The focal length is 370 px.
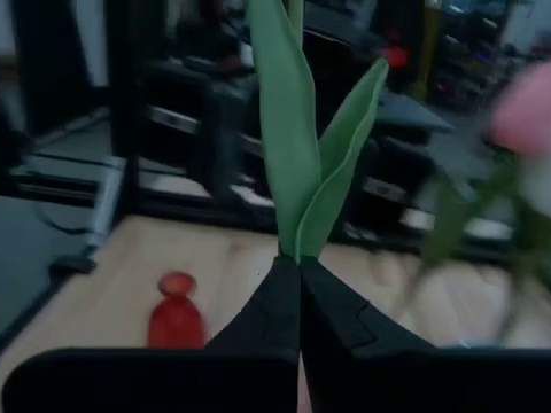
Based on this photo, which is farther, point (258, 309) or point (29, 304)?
point (29, 304)

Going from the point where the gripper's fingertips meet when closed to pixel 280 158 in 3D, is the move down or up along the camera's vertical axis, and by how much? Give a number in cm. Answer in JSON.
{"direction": "up", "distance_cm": 3.4}

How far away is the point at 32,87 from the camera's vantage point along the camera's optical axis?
110.00 inches

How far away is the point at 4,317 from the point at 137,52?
39.6 cm

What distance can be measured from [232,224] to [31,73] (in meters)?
2.945

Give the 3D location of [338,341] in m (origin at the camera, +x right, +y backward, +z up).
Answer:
(0.011, -0.063, -0.023)

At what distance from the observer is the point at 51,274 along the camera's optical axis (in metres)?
0.487

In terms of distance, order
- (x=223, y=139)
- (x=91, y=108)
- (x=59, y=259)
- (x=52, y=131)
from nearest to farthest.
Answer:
(x=223, y=139) → (x=59, y=259) → (x=52, y=131) → (x=91, y=108)

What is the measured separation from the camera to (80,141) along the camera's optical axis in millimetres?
3041

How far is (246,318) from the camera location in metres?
0.067

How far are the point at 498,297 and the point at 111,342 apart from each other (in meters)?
0.551

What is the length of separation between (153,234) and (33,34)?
2.929 metres

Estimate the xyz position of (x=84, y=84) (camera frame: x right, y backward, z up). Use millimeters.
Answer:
(-1704, -3243, 1088)

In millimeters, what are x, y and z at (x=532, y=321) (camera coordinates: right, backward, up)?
(365, -537, -164)

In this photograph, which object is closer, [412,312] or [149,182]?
[412,312]

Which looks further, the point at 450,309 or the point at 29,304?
the point at 450,309

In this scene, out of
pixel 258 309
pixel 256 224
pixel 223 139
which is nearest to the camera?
pixel 258 309

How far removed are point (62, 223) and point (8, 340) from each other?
24.9cm

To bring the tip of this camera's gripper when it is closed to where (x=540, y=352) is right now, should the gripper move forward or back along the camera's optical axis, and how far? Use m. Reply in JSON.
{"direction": "back", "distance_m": 0.073}

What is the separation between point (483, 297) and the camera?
0.571 m

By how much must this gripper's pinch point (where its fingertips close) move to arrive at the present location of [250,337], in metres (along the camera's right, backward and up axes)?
(-0.011, 0.049, -0.002)

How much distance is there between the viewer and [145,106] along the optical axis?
9.34 inches

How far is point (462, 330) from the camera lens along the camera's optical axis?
0.500 meters

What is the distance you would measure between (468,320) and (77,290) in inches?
20.76

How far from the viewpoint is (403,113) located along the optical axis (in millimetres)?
1031

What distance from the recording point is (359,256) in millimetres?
627

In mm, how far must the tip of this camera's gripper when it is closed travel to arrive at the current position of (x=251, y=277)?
443
